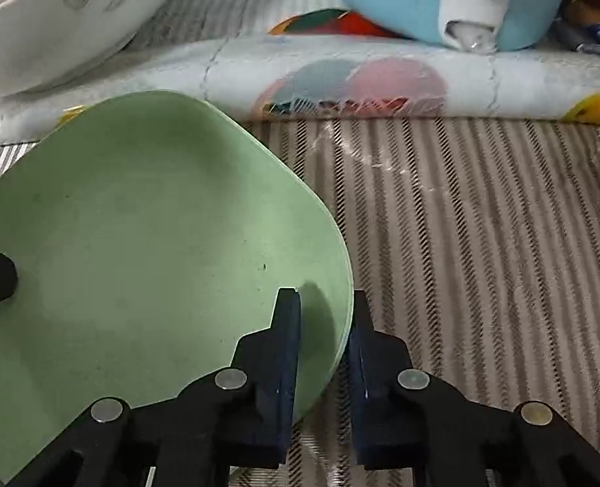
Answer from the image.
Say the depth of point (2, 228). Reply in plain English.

Point (2, 228) is at a depth of 5.4 inches.

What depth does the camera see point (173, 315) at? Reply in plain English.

The depth at point (173, 315) is 5.5 inches.

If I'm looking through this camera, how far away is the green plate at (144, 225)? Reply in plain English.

The depth of the green plate at (144, 225) is 5.9 inches.

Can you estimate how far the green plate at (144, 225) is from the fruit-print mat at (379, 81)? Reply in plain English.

The actual distance between the fruit-print mat at (379, 81) and the green plate at (144, 225) is close to 4.3 inches.

